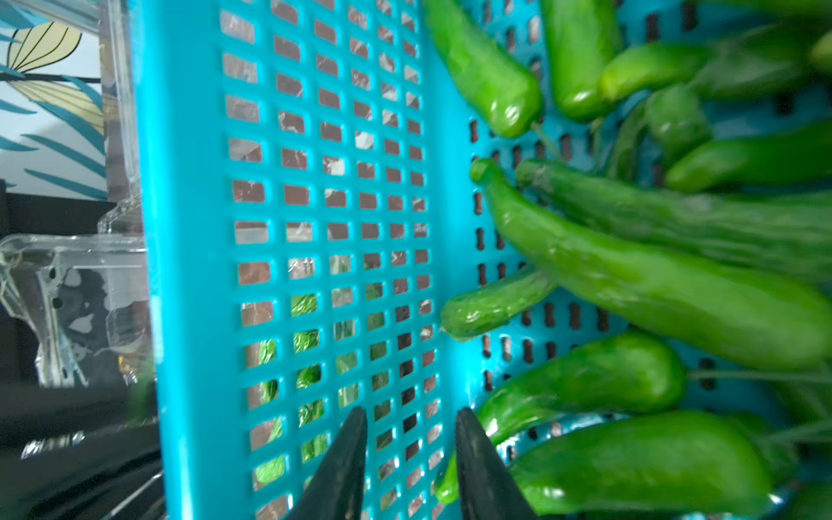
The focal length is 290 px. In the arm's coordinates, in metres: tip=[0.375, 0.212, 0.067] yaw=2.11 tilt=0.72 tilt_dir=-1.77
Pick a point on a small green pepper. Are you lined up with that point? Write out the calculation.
Small green pepper: pixel (674, 461)
Spot straight below the gripper: (473, 368)
Gap right in the image ≈ 0.068 m
Gap up in the image ≈ 0.001 m
Image right, in the arm's axes = (cos(yaw), sin(yaw)) = (cos(2.11), sin(2.11)) = (-0.513, 0.858)
Image up, in the arm's axes = (-sin(yaw), cos(yaw)) = (-0.858, -0.513)
Move = gap right × image right + gap up × image up = 0.068 × (-0.513, 0.858) + 0.001 × (-0.858, -0.513) = (-0.036, 0.058) m
New position = tip + move = (0.375, 0.212) + (-0.036, 0.058) = (0.339, 0.270) m
Length of the move = √((-0.036)² + 0.058²) = 0.068 m
Lined up (within 0.02 m)? 0.068 ≥ 0.02, so no
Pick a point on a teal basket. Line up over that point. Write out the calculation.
Teal basket: pixel (310, 131)
Spot straight below the gripper: (473, 368)
Gap right in the image ≈ -0.033 m
Gap up in the image ≈ 0.091 m
Image right, in the arm's axes = (cos(yaw), sin(yaw)) = (cos(2.11), sin(2.11)) = (-0.513, 0.858)
Image up, in the arm's axes = (-sin(yaw), cos(yaw)) = (-0.858, -0.513)
Move = gap right × image right + gap up × image up = -0.033 × (-0.513, 0.858) + 0.091 × (-0.858, -0.513) = (-0.061, -0.075) m
New position = tip + move = (0.375, 0.212) + (-0.061, -0.075) = (0.314, 0.137) m
Length of the move = √((-0.061)² + (-0.075)²) = 0.097 m
Lined up before moving (within 0.02 m)? 0.097 ≥ 0.02, so no
